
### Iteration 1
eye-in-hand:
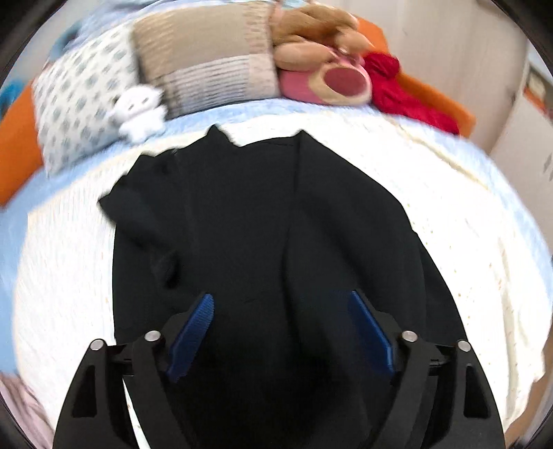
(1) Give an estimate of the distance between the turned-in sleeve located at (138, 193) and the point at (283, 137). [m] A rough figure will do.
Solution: 0.28 metres

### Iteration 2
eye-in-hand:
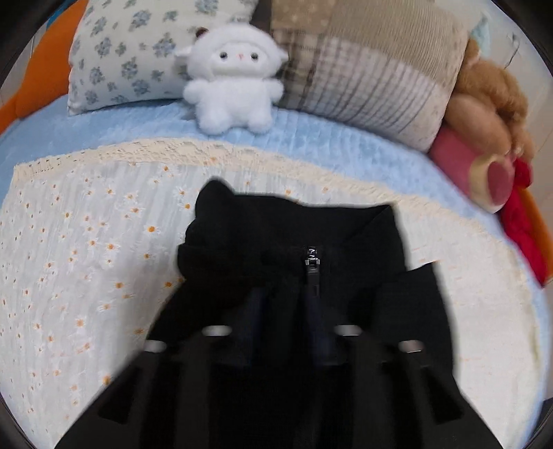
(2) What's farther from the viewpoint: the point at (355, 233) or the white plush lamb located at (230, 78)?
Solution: The white plush lamb located at (230, 78)
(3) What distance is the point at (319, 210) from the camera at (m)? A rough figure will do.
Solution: 0.19 metres
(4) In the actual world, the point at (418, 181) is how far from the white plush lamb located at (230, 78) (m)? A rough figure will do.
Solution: 0.33 metres
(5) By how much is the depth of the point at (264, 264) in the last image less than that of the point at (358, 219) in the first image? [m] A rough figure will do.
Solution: 0.11 metres
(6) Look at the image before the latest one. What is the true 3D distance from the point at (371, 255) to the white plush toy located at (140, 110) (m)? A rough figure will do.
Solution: 0.57 metres
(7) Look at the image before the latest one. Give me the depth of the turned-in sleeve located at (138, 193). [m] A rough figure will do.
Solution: 0.28 metres
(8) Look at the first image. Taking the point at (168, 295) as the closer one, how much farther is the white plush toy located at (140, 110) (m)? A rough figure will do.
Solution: 0.18 metres
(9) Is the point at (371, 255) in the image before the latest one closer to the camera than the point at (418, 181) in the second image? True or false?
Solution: True
